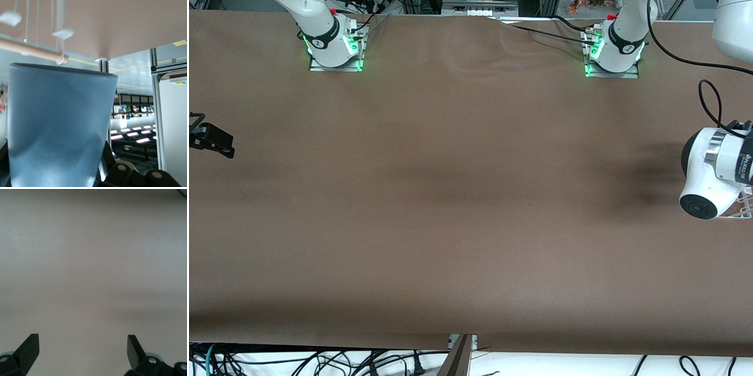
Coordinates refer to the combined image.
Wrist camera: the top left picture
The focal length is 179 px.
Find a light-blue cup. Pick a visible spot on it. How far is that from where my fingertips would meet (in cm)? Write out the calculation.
Where the fingertips would meet: pixel (57, 146), depth ≈ 16.4 cm
Light-blue cup: pixel (57, 127), depth ≈ 9.7 cm
Ahead = object depth − fingertip depth = 9.7 − 16.4 = -6.7 cm
Right of the fingertips ≈ 0.4 cm
Down from the fingertips ≈ -3.6 cm
Distance = √(ahead² + right² + down²) = √((-6.7)² + 0.4² + (-3.6)²) = 7.6 cm
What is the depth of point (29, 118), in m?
0.098
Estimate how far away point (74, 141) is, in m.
0.100
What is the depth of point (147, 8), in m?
0.455
